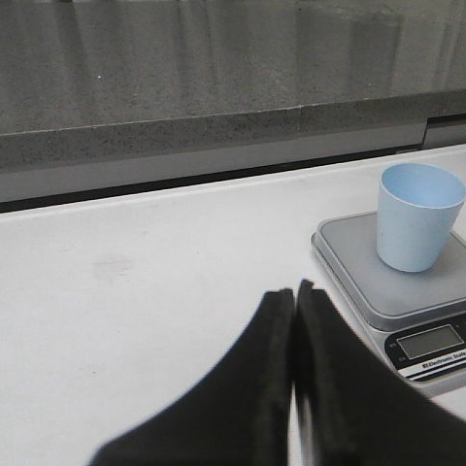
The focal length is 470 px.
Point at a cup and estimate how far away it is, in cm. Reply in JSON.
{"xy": [406, 203], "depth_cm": 39.4}
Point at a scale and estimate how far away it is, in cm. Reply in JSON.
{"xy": [443, 324], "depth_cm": 41.7}
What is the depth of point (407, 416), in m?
0.064
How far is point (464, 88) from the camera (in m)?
0.697
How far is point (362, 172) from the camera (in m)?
0.673
